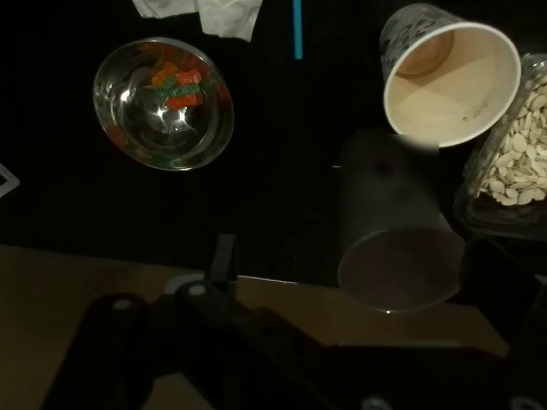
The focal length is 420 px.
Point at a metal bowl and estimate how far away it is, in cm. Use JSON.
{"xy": [163, 136], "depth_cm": 39.4}
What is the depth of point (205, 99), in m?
0.392
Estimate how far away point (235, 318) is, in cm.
9.5
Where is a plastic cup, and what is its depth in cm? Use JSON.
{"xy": [398, 270], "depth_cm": 31.0}
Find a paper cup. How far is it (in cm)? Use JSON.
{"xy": [462, 85], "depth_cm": 34.3}
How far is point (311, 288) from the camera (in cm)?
57.2
